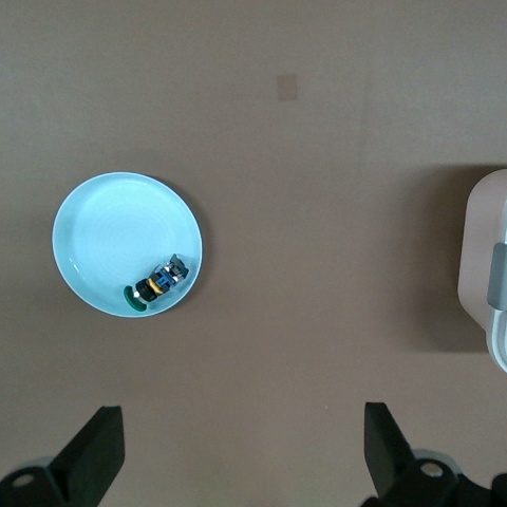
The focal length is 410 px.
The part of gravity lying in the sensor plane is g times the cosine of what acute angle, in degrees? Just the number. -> 76
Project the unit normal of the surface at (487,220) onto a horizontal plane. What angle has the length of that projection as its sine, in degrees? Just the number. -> 78
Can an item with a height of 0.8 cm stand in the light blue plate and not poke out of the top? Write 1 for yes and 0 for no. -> 1
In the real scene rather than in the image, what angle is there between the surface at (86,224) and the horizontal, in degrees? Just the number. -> 4
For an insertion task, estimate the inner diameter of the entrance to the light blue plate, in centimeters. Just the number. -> 17.6
